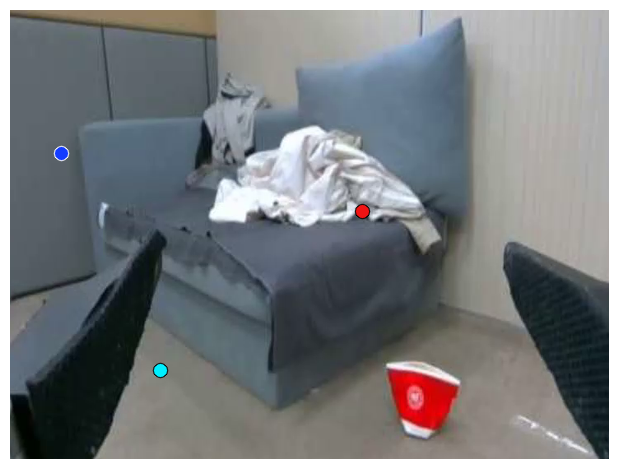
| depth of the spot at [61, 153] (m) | 1.749 |
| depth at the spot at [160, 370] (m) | 1.116 |
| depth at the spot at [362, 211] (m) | 1.192 |
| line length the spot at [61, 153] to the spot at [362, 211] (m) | 1.376 |
